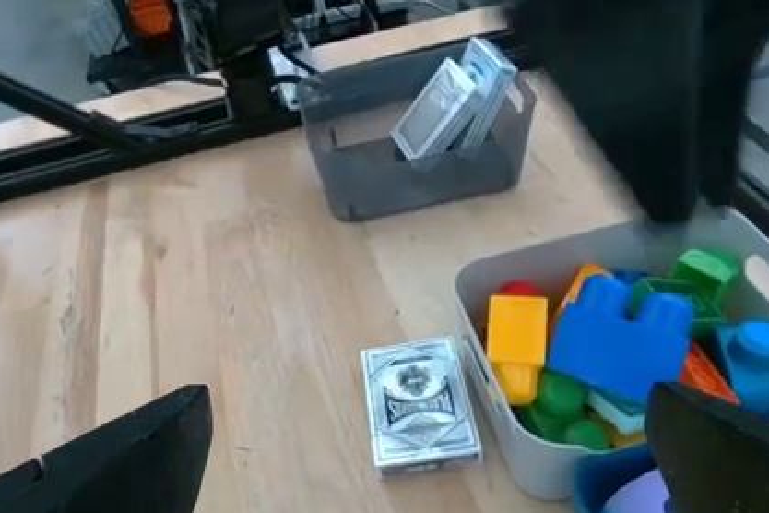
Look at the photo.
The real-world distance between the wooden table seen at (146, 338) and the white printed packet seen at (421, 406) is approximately 23.5 centimetres.
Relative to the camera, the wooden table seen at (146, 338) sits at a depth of 47.8 centimetres.
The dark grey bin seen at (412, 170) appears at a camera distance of 51.6 centimetres.
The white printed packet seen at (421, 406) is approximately 6.5 centimetres in width.
